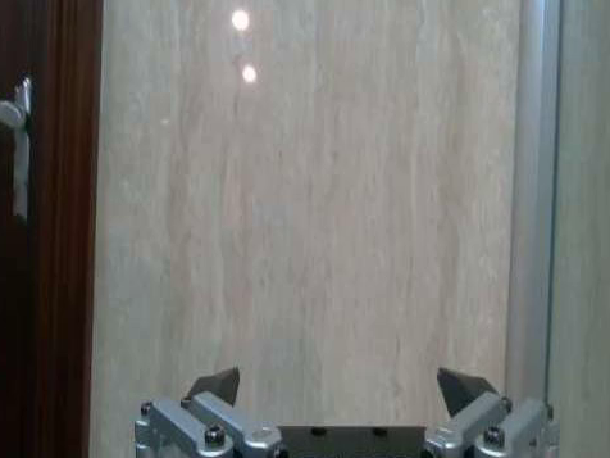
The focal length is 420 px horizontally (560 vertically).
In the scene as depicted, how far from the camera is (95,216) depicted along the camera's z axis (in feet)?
1.496

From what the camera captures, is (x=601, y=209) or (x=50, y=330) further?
(x=601, y=209)

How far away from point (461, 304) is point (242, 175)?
0.960 ft

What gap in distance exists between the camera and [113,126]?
468 millimetres

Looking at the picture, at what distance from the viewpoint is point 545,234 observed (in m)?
0.474

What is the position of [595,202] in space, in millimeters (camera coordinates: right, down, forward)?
(375, -26, 513)

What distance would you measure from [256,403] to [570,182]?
43.1 centimetres

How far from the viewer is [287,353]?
18.91 inches

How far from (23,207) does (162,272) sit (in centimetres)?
22.0

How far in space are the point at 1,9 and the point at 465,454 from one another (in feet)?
2.195

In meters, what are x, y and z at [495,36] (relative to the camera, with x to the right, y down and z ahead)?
(0.242, -0.183, 0.515)

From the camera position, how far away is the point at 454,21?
51.0 cm

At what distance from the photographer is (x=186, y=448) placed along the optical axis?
0.401 ft

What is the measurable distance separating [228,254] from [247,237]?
0.086 feet

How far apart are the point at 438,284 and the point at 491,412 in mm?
382

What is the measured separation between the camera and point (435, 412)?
499mm

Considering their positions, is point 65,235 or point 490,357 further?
point 490,357

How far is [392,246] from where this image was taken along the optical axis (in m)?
0.497

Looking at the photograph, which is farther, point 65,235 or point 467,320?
point 467,320

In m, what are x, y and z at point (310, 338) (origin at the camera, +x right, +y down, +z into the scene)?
(0.008, 0.096, 0.484)

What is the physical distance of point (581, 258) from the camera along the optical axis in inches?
20.03
